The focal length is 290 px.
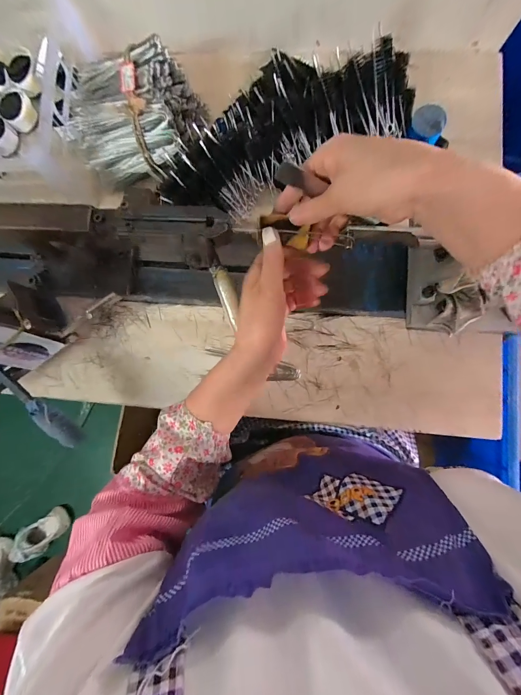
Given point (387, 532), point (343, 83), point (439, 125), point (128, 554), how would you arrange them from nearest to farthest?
point (387, 532), point (128, 554), point (343, 83), point (439, 125)

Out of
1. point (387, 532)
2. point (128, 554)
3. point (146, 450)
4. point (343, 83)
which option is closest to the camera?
point (387, 532)

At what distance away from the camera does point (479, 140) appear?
45.0 centimetres

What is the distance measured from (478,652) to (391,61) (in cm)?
55.8

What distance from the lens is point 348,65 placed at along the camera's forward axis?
352mm

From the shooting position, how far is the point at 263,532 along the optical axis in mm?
195

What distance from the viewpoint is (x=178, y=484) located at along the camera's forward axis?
0.916ft

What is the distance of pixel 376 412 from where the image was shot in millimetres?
415

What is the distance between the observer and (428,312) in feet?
1.118

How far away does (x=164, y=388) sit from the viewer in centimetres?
43.8

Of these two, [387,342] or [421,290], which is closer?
[421,290]

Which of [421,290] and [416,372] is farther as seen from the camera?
[416,372]

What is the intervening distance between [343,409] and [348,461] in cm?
14.3

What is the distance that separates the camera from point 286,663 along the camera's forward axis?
0.455 feet

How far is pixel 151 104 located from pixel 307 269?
13.21 inches

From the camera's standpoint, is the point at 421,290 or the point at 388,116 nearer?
the point at 421,290

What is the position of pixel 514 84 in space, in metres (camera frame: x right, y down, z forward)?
(0.836, -0.863, 0.944)

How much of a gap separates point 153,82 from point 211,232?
0.959ft

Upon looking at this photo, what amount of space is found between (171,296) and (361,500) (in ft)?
1.142

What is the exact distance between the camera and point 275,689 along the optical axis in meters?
0.132

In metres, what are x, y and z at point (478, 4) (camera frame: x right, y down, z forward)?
(0.308, -0.486, 0.407)

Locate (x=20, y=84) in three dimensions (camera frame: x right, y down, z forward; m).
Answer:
(-0.386, -0.424, 0.463)

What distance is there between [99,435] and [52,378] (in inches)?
40.07
